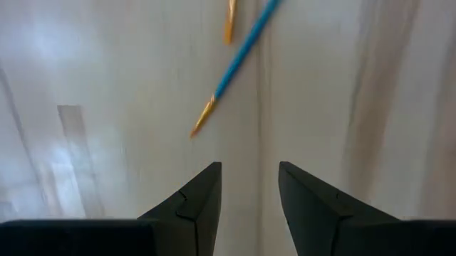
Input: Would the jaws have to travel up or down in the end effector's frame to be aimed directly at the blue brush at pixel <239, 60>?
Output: up
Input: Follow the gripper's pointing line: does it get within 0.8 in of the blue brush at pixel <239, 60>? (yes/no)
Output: no
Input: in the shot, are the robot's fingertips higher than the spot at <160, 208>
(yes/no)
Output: yes
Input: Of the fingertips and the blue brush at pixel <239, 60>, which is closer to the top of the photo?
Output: the blue brush at pixel <239, 60>
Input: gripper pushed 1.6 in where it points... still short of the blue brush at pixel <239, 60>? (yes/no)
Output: yes
